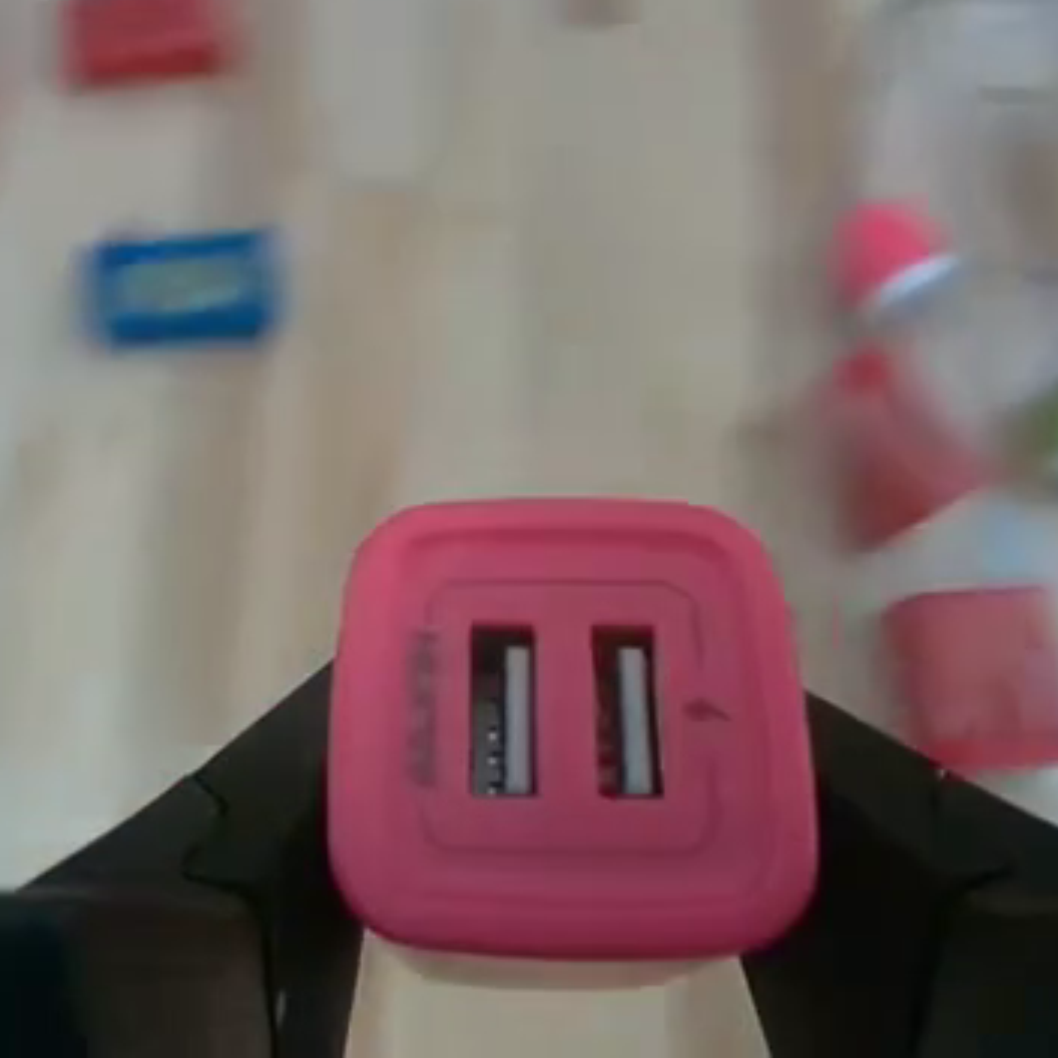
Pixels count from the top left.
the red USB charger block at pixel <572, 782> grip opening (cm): 3.4
